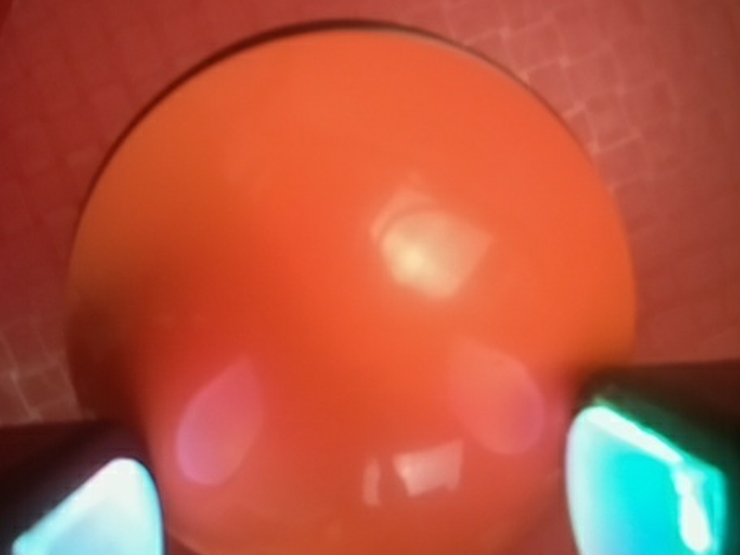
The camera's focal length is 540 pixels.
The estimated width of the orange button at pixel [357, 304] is 0.06 meters.
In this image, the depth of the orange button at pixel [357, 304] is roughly 0.06 meters.
